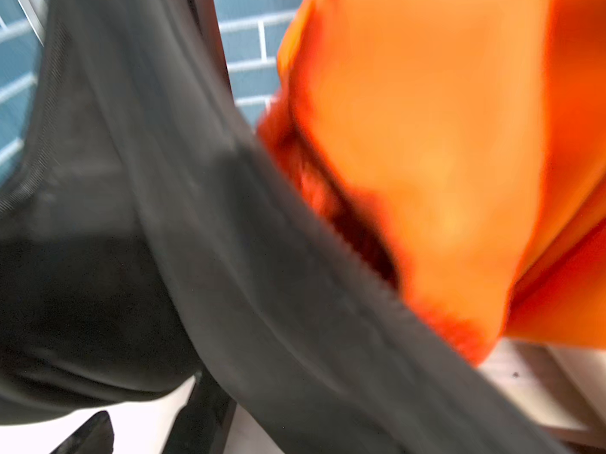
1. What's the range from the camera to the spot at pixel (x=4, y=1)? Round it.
Around 0.28 m.
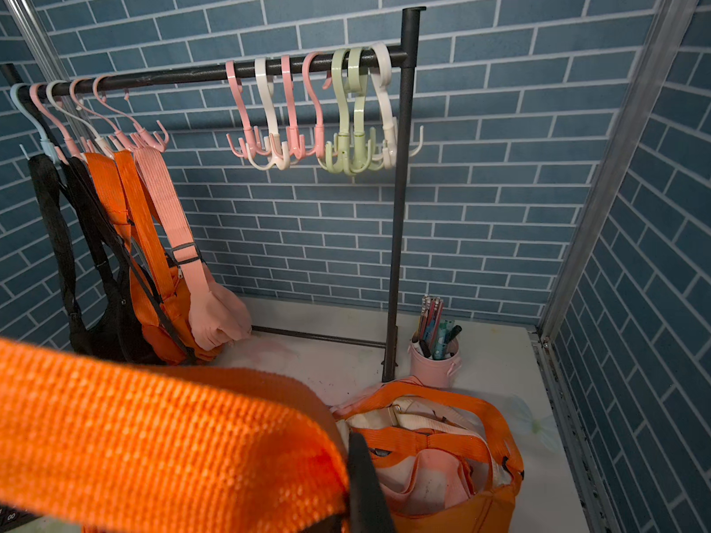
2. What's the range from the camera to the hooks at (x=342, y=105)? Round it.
Around 0.38 m.
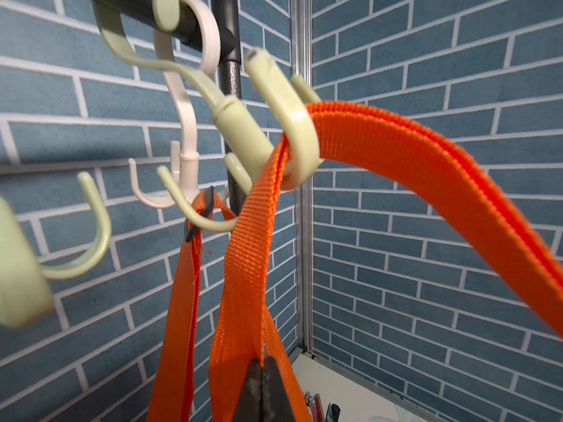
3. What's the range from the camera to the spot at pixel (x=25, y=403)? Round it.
Around 0.21 m.
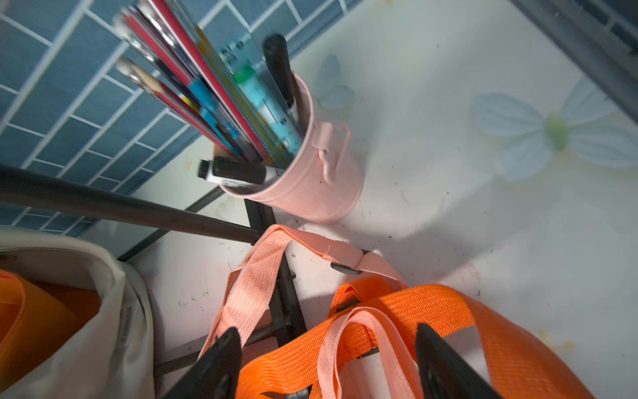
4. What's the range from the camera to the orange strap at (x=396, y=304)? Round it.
Around 0.16 m.
